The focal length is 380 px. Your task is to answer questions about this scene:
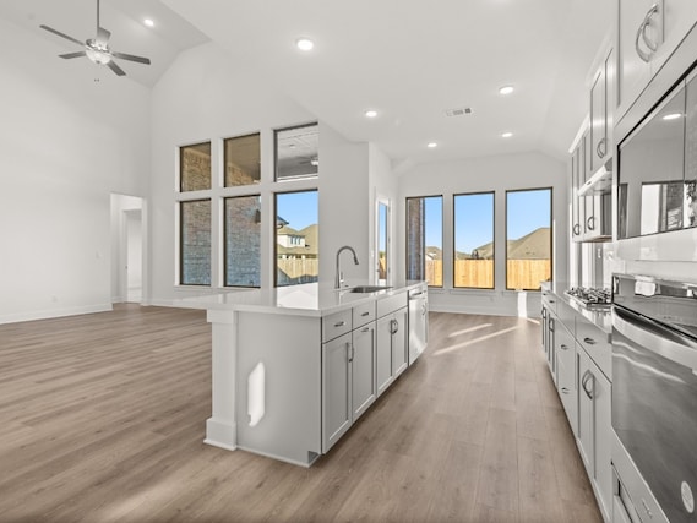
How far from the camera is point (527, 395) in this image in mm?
3122

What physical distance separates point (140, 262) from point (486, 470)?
10.5 metres

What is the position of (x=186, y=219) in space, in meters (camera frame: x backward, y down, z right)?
(-8.62, -0.94, -3.66)

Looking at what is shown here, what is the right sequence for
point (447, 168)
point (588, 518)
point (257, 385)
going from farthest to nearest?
1. point (447, 168)
2. point (257, 385)
3. point (588, 518)

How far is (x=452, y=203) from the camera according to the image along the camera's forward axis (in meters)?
7.55

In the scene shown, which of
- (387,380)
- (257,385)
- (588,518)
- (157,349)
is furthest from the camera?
(157,349)

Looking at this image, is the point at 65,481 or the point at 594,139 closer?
the point at 65,481

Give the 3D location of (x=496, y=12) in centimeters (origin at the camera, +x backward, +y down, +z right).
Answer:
(-307, -201, 120)

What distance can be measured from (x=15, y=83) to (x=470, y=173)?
322 inches

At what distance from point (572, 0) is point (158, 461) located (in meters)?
4.14

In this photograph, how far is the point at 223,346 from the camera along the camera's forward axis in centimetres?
224

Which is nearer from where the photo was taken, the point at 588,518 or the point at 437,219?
the point at 588,518

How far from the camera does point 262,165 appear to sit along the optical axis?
7.59 meters

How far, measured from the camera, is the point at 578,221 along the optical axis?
4.27 m

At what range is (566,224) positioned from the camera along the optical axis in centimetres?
660

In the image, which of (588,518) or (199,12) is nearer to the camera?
(588,518)

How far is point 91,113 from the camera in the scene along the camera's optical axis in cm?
754

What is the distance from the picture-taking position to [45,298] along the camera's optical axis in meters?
6.86

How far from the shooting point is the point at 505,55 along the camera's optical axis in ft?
12.0

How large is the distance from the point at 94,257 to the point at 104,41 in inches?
171

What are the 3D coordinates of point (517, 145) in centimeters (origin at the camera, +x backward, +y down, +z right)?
(-647, -198, 288)

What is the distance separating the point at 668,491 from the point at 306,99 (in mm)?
4886

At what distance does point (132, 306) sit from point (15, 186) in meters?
3.22
